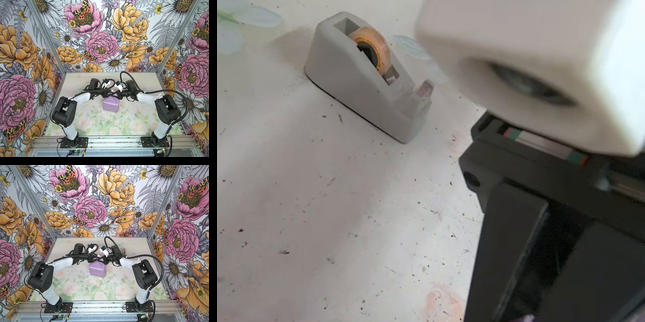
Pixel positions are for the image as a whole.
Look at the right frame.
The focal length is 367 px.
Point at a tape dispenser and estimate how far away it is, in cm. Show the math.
Pixel: (367, 75)
Opposite edges: (348, 107), (391, 45)
Apparent size = √((391 - 348)² + (107 - 45)²) = 75 px
True size ≈ 6.6 cm
Depth = focal length · true size / apparent size = 367 · 6.6 / 75 = 32.3 cm
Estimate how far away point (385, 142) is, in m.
0.345
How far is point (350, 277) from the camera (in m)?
0.260
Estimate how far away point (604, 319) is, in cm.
9.3
